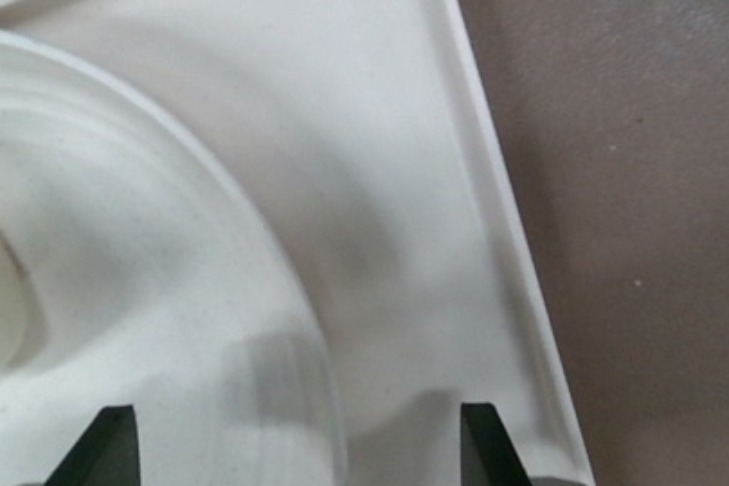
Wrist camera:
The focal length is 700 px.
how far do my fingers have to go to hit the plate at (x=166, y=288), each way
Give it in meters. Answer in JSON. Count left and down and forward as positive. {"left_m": 0.035, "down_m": -0.029, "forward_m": 0.018}
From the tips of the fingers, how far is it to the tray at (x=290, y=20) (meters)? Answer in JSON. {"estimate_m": 0.097}
